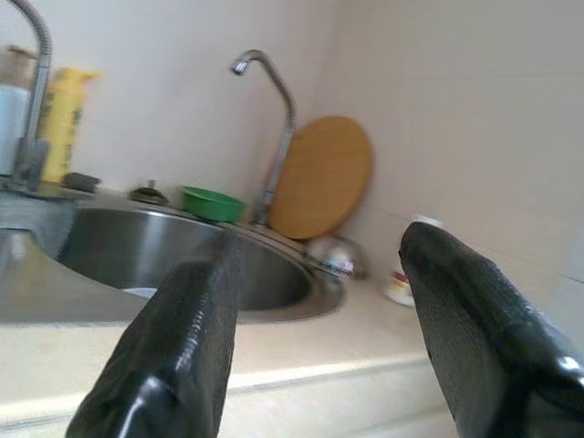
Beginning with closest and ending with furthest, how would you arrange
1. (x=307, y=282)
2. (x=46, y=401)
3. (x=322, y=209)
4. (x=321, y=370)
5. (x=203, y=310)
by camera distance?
1. (x=203, y=310)
2. (x=46, y=401)
3. (x=321, y=370)
4. (x=307, y=282)
5. (x=322, y=209)

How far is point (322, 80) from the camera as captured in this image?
90.2 centimetres

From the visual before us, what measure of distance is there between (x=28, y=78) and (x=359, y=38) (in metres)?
0.646

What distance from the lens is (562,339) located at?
2.32 inches

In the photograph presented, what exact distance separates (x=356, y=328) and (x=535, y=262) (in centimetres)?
27.3

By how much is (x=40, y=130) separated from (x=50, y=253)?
7.70 inches

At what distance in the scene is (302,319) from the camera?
15.72 inches

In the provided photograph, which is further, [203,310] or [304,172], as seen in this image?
[304,172]

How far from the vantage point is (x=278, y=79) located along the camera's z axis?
0.743 m

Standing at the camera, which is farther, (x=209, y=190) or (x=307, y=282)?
(x=209, y=190)

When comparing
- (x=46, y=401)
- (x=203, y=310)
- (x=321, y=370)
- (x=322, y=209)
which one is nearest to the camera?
(x=203, y=310)

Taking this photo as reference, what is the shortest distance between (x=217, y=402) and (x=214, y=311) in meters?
0.017

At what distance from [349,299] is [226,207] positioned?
0.352 m

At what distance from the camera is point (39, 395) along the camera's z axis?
191 mm

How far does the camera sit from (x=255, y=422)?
269 mm

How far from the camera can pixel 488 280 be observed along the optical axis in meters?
0.067

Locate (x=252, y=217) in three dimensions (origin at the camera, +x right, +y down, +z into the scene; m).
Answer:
(-0.091, 0.009, 0.858)

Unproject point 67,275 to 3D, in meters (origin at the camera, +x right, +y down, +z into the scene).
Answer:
(-0.209, 0.057, 0.344)

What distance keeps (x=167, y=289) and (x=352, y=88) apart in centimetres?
82.4

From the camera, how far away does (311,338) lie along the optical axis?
360 mm

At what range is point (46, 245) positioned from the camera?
0.472 meters

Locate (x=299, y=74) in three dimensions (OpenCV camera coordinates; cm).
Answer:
(2.0, -34.0, 90.4)

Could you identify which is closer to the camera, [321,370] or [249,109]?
[321,370]
